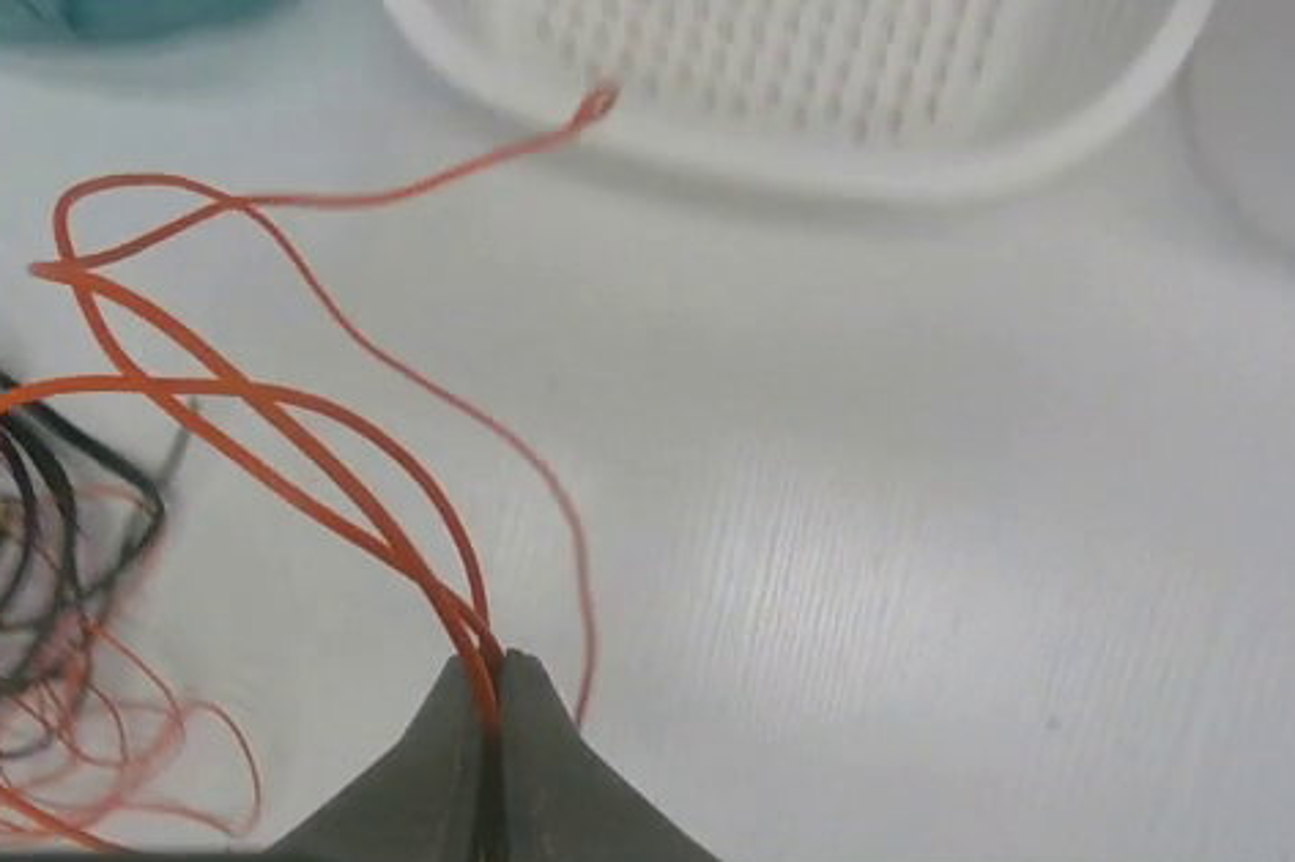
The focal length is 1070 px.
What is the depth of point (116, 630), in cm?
42.1
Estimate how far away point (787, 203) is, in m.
0.380
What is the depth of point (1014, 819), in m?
0.378
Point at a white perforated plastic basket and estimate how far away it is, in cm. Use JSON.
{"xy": [825, 42], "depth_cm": 37.3}
